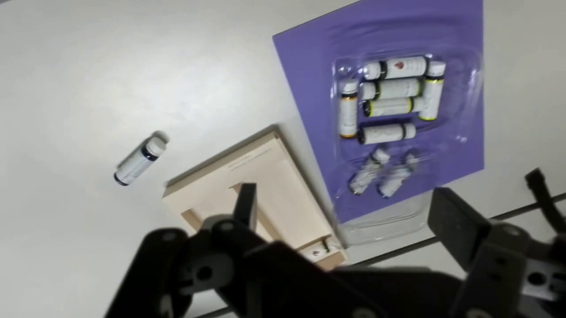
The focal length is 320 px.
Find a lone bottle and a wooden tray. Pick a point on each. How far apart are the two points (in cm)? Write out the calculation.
Lone bottle: at (135, 165), depth ~ 42.9 cm
Wooden tray: at (289, 189), depth ~ 51.2 cm
Offset across the image ~ 20.8 cm
Depth offset = 51.2 - 42.9 = 8.3 cm
Straight-line distance = sqrt(offset across the image**2 + depth offset**2) = sqrt(20.8**2 + 8.3**2) = 22.4 cm
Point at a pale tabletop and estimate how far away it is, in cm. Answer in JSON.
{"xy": [75, 247], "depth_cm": 50.6}
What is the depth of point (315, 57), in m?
0.412
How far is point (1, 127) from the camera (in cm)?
39.3
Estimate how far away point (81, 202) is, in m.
0.466
